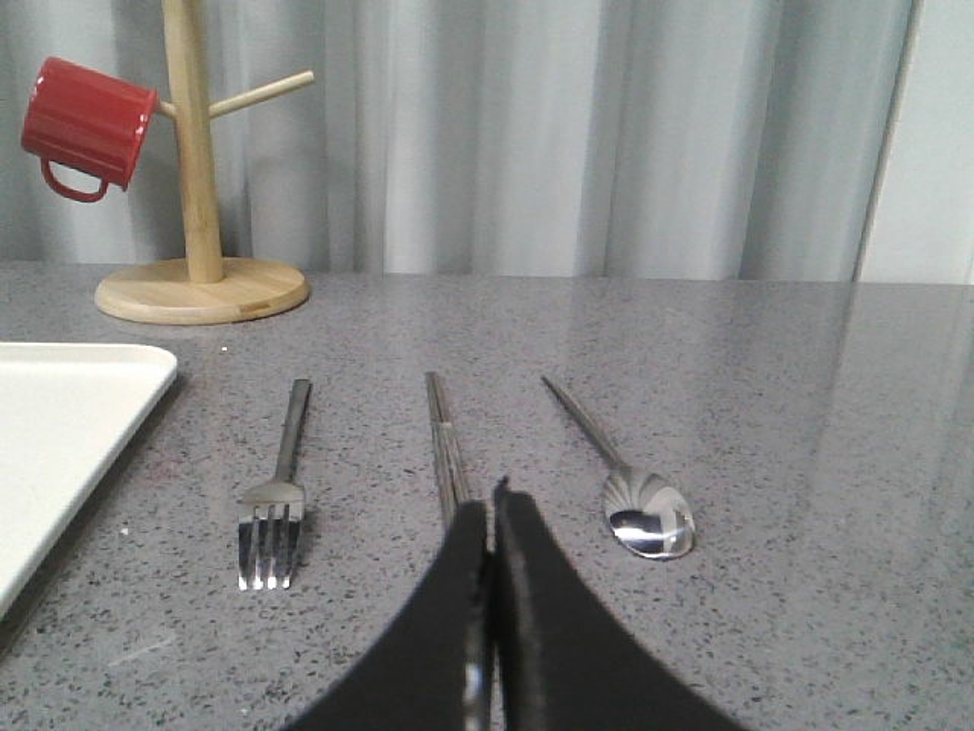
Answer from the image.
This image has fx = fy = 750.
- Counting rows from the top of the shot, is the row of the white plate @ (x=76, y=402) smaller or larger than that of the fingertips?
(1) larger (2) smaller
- 2
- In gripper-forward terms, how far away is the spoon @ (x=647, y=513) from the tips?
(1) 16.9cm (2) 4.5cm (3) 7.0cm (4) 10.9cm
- 1
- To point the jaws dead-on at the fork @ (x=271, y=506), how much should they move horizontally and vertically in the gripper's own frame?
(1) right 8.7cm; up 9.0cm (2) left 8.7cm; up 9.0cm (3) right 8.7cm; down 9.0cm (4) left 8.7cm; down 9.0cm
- 4
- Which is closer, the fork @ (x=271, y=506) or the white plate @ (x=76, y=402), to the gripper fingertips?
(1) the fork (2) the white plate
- 1
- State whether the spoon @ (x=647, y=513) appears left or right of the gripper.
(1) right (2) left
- 1
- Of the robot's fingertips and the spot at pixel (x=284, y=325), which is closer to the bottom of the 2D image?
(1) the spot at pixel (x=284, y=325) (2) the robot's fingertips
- 2
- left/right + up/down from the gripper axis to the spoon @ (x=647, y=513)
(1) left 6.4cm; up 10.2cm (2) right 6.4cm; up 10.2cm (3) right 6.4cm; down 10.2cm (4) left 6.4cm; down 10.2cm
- 3
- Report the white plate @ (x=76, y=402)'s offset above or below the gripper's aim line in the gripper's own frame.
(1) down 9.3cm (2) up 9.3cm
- 1
